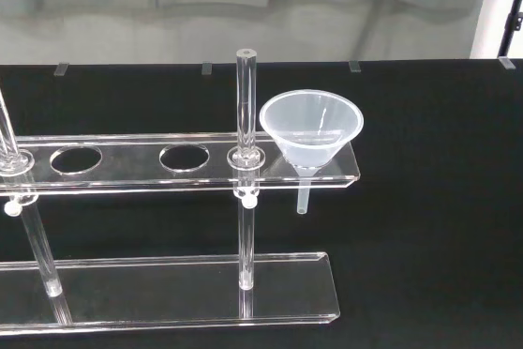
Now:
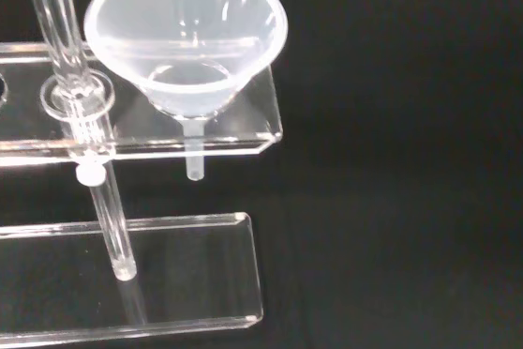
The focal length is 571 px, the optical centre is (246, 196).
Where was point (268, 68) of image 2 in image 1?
[349, 144]
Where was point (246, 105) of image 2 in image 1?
[337, 163]
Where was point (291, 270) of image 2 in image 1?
[358, 290]
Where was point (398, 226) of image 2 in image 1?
[433, 266]
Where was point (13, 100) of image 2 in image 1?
[212, 160]
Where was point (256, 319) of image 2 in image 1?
[335, 316]
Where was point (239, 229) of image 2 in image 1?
[320, 263]
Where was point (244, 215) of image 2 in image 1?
[323, 254]
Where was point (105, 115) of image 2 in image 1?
[258, 169]
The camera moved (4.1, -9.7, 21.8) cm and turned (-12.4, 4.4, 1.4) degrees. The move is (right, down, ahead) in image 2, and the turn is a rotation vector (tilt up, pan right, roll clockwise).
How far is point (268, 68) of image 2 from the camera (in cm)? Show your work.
Match in image 1: (349, 144)
Lens distortion: small
Without the rotation = (349, 144) rotated by (12.4, -4.4, -1.4) degrees = (305, 14)
Parallax in y = 14 - 68 = -54 px
Pixels from centre = 14 - 196 = -182 px
Depth = (focal length · move down - pixels from centre · move ahead) / parallax = (571 · (-9.7) - (-182) · 21.8) / (-54) = (-5538.7 - (-3967.6)) / (-54) = -1571.1 / (-54) = 29.1 cm
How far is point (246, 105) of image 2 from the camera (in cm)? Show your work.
Match in image 1: (337, 163)
Lens distortion: small
Without the rotation = (337, 163) rotated by (12.4, -4.4, -1.4) degrees = (292, 35)
Parallax in y = 35 - 105 = -70 px
Pixels from centre = 35 - 196 = -161 px
Depth = (focal length · move down - pixels from centre · move ahead) / parallax = (571 · (-9.7) - (-161) · 21.8) / (-70) = (-5538.7 - (-3509.8)) / (-70) = -2028.9 / (-70) = 29.0 cm
